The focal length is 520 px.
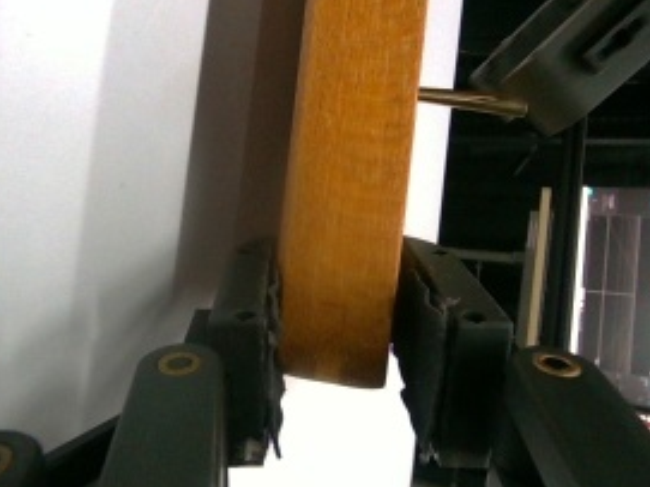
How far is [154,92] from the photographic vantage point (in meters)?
0.10

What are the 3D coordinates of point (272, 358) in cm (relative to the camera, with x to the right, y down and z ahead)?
(-0.8, 1.8, 8.1)

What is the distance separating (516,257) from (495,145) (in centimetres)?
39.9

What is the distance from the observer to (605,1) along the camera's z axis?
0.441ft

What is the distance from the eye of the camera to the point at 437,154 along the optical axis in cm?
41.4

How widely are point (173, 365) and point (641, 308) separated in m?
2.03

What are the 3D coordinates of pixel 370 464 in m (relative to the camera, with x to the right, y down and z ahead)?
(0.026, 0.127, 0.297)

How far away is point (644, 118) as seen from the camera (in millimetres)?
1877

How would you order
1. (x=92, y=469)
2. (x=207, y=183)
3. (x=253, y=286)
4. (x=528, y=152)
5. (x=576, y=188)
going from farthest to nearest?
(x=528, y=152) > (x=576, y=188) > (x=207, y=183) > (x=253, y=286) > (x=92, y=469)

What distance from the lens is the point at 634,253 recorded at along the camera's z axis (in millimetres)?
1818

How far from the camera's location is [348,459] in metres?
0.25

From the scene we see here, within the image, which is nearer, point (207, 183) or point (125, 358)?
point (125, 358)

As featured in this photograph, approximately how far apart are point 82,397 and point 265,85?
8.8cm

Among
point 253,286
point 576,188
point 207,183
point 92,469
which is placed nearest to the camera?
point 92,469

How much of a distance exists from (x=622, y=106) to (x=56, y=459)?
2188 mm

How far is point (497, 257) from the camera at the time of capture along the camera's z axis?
171.1cm

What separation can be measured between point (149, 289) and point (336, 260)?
3.7 centimetres

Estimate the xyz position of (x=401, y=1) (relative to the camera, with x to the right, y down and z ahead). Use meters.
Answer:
(0.013, -0.041, 0.092)

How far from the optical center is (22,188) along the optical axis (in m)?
0.07

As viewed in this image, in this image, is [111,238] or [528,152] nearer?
[111,238]

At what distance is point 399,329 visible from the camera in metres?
0.10

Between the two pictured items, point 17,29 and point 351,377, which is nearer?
point 17,29

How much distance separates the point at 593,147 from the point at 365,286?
2.09 meters
